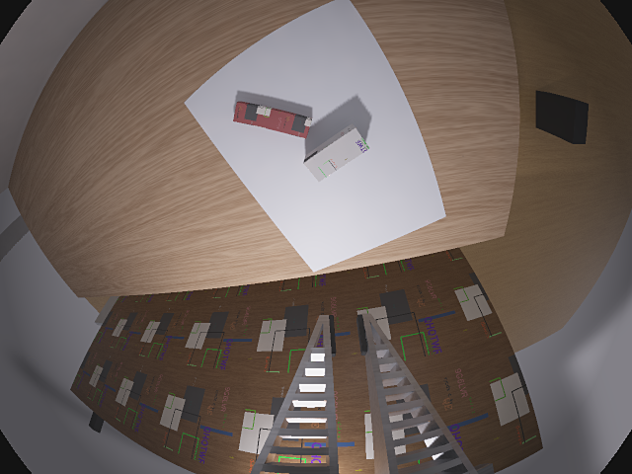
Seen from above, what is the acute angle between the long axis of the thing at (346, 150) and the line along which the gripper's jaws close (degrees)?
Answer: 38 degrees
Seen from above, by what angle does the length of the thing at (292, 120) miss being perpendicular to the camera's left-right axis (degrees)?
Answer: 76 degrees
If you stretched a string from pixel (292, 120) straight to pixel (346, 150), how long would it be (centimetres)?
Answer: 9 cm
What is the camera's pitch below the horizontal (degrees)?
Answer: 54 degrees
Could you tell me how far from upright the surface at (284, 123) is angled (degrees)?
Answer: 90 degrees
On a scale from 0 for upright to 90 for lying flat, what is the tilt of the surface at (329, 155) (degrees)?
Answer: 90 degrees
